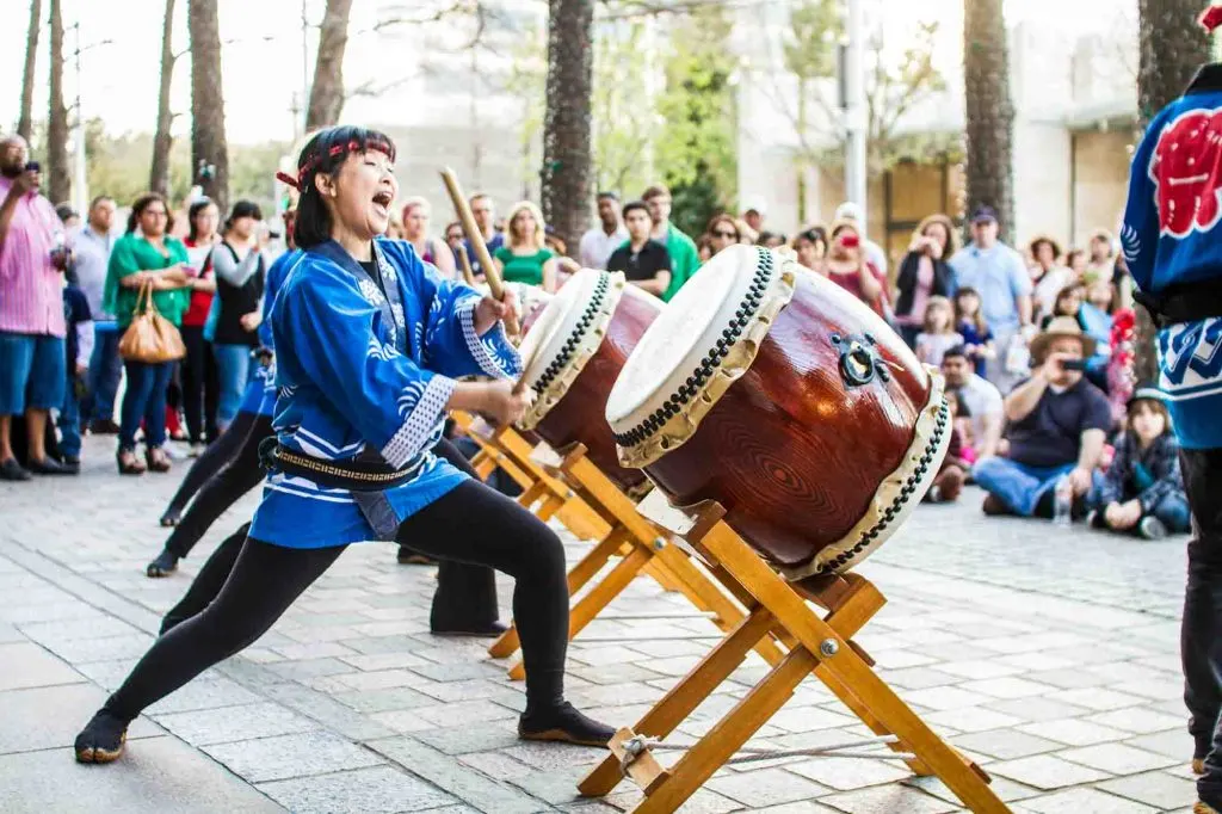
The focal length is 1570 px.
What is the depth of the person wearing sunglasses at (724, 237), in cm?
1225.0
